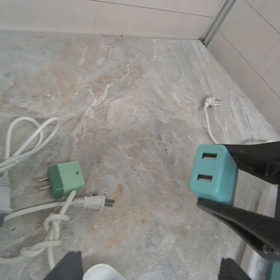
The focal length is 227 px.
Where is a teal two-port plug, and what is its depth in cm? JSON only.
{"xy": [213, 176], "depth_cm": 18.1}
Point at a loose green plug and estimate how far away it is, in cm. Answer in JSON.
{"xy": [66, 180], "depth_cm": 33.3}
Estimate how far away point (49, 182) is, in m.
0.338
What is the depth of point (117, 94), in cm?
51.3
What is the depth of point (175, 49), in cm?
73.9
